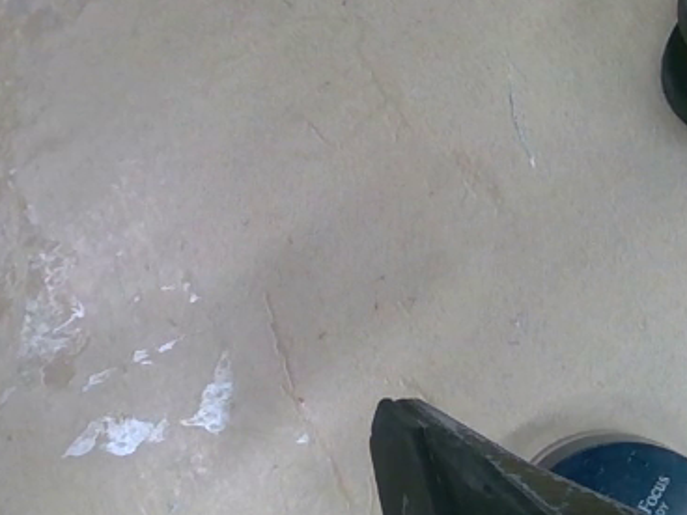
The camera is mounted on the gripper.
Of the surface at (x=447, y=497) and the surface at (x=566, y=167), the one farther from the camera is the surface at (x=566, y=167).
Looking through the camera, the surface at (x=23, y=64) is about 30.6 centimeters away.
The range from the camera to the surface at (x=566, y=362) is 28.8 centimeters.
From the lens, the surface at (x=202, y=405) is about 29.3 centimeters away.
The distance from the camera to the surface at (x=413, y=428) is 13.1 centimeters.
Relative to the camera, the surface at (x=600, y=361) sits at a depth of 28.8 centimeters.
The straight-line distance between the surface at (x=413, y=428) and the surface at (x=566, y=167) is 18.3 centimeters.
